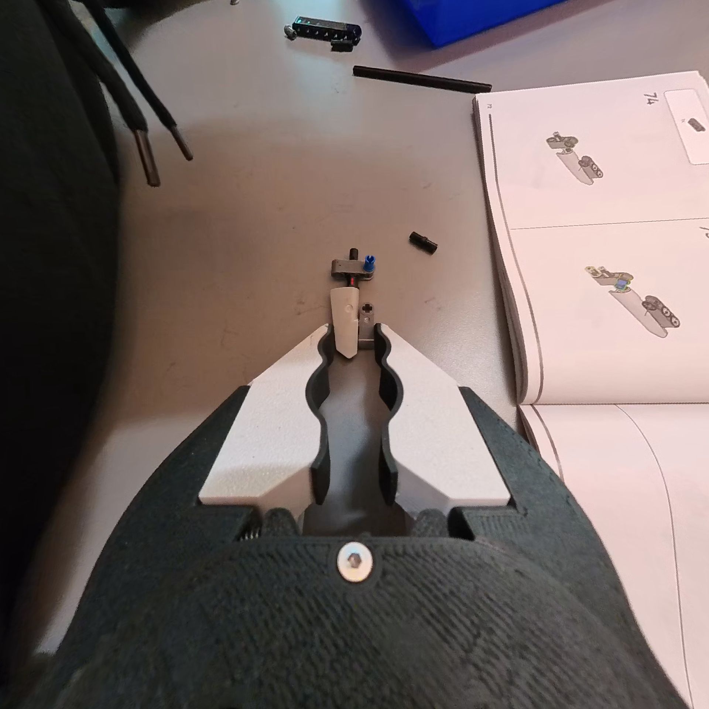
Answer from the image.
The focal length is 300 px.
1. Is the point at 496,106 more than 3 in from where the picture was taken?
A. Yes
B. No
A. Yes
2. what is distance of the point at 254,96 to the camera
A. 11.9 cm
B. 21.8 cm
B. 21.8 cm
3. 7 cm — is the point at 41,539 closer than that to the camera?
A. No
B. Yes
A. No
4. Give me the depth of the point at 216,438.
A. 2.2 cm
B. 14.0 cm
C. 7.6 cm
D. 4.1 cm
C. 7.6 cm
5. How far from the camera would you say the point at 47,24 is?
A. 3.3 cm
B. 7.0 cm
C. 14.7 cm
C. 14.7 cm
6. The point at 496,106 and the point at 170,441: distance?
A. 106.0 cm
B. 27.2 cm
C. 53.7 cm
B. 27.2 cm
